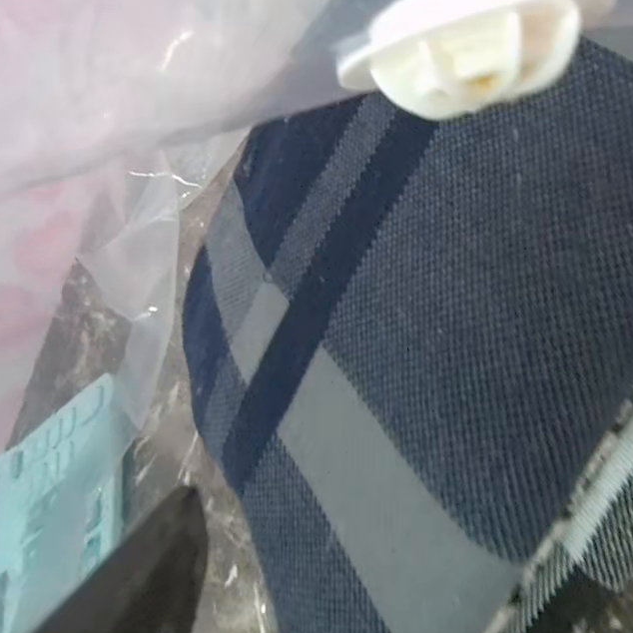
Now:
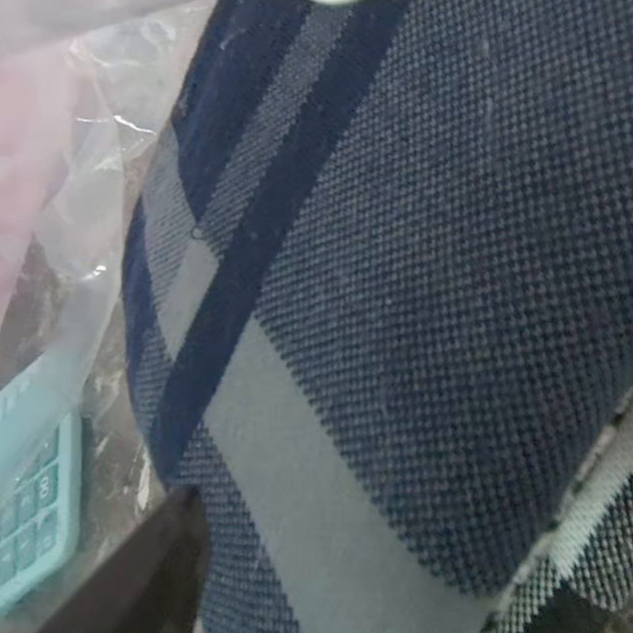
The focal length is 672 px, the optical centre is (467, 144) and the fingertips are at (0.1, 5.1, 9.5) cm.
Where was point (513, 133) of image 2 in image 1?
[538, 201]
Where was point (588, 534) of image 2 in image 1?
[595, 525]
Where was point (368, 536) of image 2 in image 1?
[425, 517]
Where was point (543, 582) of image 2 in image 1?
[559, 565]
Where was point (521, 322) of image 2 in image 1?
[546, 346]
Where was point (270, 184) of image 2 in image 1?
[335, 237]
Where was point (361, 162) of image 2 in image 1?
[415, 221]
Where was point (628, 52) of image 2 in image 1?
[625, 143]
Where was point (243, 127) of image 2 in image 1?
[308, 189]
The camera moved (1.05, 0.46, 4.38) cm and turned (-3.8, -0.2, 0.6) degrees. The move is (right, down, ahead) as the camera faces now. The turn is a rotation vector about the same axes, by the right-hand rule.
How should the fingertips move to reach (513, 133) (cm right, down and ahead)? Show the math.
In image 1: (538, 201)
Lens distortion: small
Without the rotation = (538, 201) rotated by (3.8, 0.2, -0.6) degrees = (540, 156)
Parallax in x = 540 − 513 = 27 px
Pixels from centre = 540 − 467 = 73 px
Depth = (focal length × move right − pixels from centre × move ahead) ÷ parallax = (672 × 1.05 − 73 × 4.38) ÷ 27 = (705.6 − 319.74) ÷ 27 = 385.86 ÷ 27 = 14.3 cm
Right of the camera = (x − centre x) × depth ÷ focal length = (513 − 467) × 14.3 ÷ 672 = 1.0 cm
Down from the camera = (y − centre y) × depth ÷ focal length = (133 − 144) × 14.3 ÷ 672 = -0.2 cm
From the fingertips = (right, down, depth) − fingertips = (1.0, -0.2, 14.3) − (0.1, 5.1, 9.5) = (0.9, -5.3, 4.8) cm
If I closed now, would that point be between the fingertips? no
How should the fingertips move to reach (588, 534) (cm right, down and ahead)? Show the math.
In image 1: (595, 525)
Lens distortion: small
Without the rotation = (595, 525) rotated by (3.8, 0.2, -0.6) degrees = (597, 467)
Parallax in y = 467 − 534 = -67 px
Pixels from centre = 467 − 144 = 323 px
Depth = (focal length × move down − pixels from centre × move ahead) ÷ parallax = (672 × 0.46 − 323 × 4.38) ÷ (-67) = (309.12 − 1414.74) ÷ (-67) = -1105.62 ÷ (-67) = 16.5 cm
Right of the camera ≈ 3.0 cm
Down from the camera ≈ 9.0 cm
From the fingertips = (right, down, depth) − fingertips = (3.0, 9.0, 16.5) − (0.1, 5.1, 9.5) = (2.9, 3.9, 7.0) cm
If I closed now, would that point be between the fingertips? no
